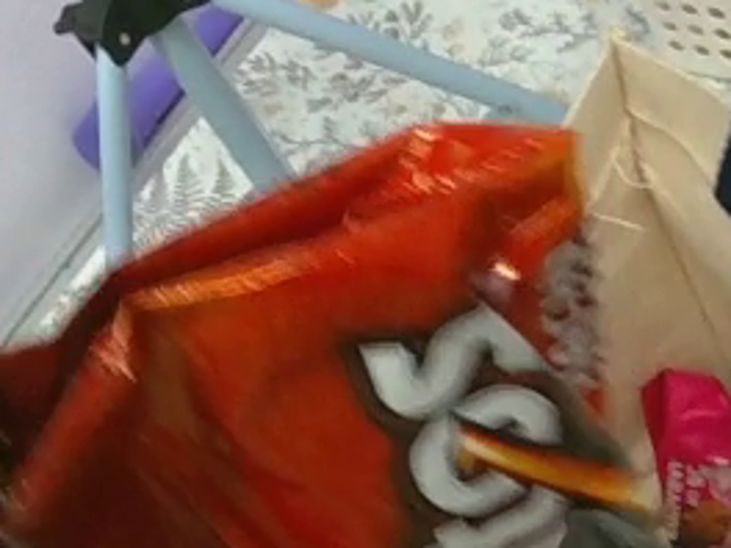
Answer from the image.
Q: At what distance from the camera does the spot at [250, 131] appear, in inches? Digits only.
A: 23
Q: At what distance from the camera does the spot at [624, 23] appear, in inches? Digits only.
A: 29
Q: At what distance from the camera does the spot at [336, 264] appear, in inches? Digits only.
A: 6
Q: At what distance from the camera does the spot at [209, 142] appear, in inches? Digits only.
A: 33
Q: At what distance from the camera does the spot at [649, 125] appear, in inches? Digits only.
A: 15
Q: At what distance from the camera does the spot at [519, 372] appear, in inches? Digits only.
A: 7
